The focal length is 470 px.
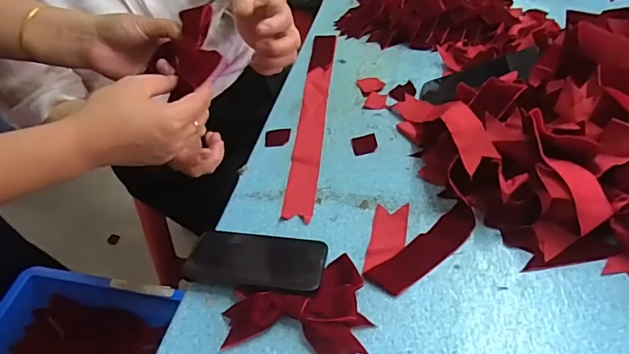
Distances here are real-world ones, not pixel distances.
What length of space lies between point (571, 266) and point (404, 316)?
18.4cm

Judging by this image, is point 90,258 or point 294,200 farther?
point 90,258

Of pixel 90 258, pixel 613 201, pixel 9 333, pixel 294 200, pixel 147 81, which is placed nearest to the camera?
pixel 147 81

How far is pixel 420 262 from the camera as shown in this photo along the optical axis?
0.504m

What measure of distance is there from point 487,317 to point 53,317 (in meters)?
0.618

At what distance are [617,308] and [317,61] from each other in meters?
0.528

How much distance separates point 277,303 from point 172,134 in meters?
0.194

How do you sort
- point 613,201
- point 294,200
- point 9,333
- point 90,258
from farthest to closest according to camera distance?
point 90,258
point 9,333
point 294,200
point 613,201

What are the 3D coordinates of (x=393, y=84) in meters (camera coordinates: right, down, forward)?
(0.121, -0.141, 0.713)

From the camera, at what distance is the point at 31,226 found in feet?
4.558

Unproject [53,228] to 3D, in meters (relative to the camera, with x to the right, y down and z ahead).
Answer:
(-0.807, 0.160, 1.444)

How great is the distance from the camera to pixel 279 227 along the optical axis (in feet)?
1.804

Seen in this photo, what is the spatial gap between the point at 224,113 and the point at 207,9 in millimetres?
378

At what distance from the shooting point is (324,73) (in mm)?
740

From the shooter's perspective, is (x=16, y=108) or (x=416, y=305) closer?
(x=416, y=305)

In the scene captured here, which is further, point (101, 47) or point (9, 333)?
point (9, 333)

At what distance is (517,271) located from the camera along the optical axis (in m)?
0.487

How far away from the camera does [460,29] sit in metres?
0.761

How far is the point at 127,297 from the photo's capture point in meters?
0.694

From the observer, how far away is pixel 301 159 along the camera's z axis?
621 millimetres

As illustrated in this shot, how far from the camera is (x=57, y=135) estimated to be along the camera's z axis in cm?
36.0

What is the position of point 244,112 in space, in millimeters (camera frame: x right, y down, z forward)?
(-128, -117, 852)

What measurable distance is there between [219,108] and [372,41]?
28.7 cm
